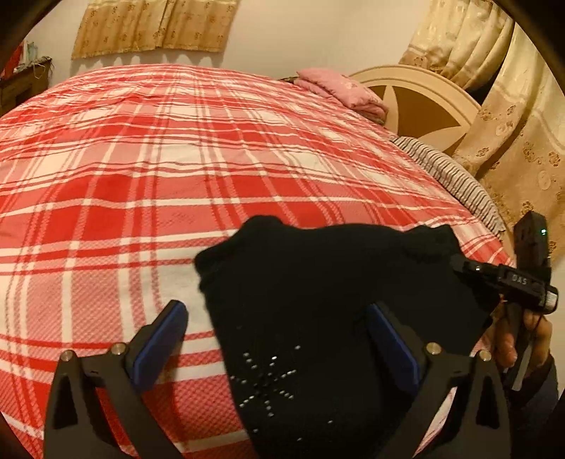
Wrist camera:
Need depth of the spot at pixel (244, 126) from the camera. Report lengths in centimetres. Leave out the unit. 30.2
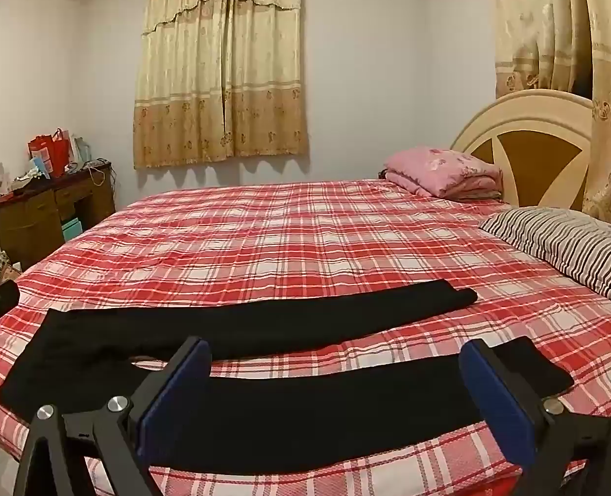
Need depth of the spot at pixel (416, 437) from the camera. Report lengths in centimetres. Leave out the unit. 23.4
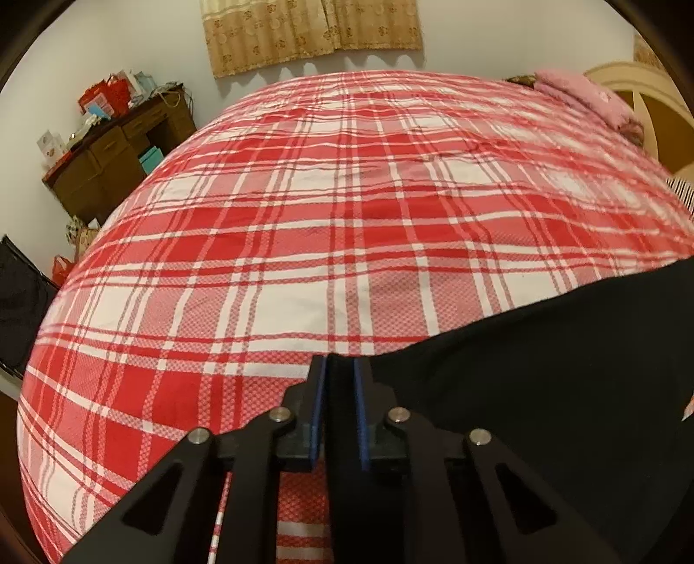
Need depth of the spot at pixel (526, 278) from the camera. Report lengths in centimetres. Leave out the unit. 14.6
